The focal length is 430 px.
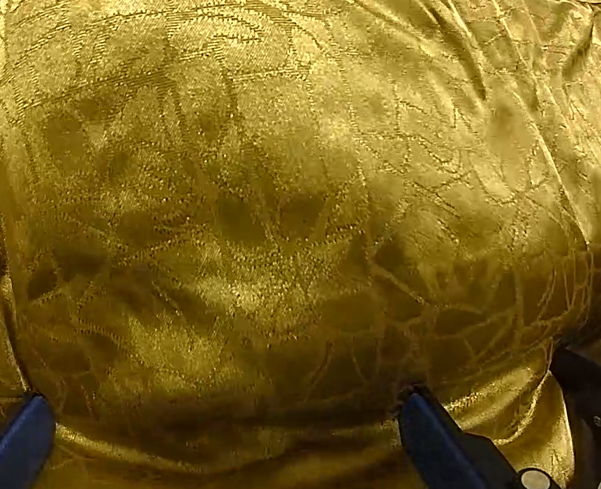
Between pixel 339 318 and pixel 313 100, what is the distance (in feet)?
0.191

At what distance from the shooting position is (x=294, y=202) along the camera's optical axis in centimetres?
10.6

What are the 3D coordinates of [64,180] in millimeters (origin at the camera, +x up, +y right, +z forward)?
(17, -59, 95)

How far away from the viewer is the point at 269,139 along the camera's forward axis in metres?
0.105

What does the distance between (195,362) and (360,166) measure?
6.6 centimetres

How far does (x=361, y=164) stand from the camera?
0.363ft

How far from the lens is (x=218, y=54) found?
0.340 ft

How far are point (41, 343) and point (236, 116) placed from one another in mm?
80

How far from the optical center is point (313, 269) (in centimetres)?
10.9

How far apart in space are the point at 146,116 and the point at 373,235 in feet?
0.217

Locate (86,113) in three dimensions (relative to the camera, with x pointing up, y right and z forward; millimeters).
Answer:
(35, -54, 96)

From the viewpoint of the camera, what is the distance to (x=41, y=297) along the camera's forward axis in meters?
0.097

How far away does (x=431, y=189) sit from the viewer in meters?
0.116

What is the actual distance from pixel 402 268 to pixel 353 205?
0.022 m

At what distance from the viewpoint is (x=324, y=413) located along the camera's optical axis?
11.5 cm

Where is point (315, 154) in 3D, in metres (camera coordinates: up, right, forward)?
(0.023, 0.004, 0.108)

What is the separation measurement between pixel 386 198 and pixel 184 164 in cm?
5.3

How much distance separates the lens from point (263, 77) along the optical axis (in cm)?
10.6
